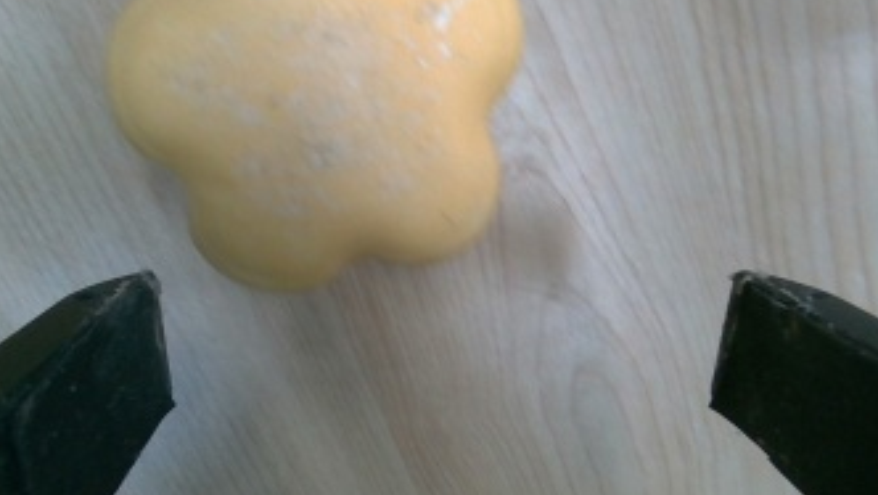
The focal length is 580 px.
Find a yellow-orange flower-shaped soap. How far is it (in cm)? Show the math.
Position in the image: (313, 109)
Endpoints: (120, 124), (487, 124)
Span in pixels = 487 − 120 = 367 px
Actual span ≈ 5.9 cm
Depth = focal length × actual span ÷ span in pixels = 580 × 5.9 ÷ 367 = 9.3 cm
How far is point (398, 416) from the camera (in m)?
0.130
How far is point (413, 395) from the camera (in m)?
0.130
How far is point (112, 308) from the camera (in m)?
0.073
